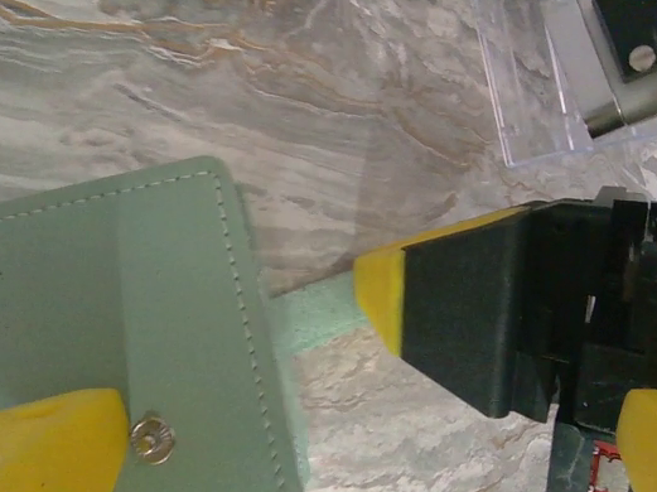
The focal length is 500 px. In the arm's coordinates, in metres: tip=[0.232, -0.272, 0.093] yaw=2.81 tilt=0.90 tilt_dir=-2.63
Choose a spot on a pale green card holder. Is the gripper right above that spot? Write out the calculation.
Pale green card holder: at (119, 332)
Where the gripper would land: (226, 383)
Error right in the image ≈ -0.027 m
Error up in the image ≈ 0.015 m
Image right, in the arm's axes = (cos(yaw), sin(yaw)) = (cos(2.81), sin(2.81)) = (-0.946, 0.326)
Image up, in the arm's axes = (-sin(yaw), cos(yaw)) = (-0.326, -0.946)
Move = error right × image right + error up × image up = -0.027 × (-0.946, 0.326) + 0.015 × (-0.326, -0.946) = (0.021, -0.023) m
New position = tip + move = (0.232, -0.272) + (0.021, -0.023) = (0.253, -0.295) m
Length of the move = √(0.021² + (-0.023)²) = 0.031 m
Lined up (within 0.02 m)? 0.031 ≥ 0.02, so no
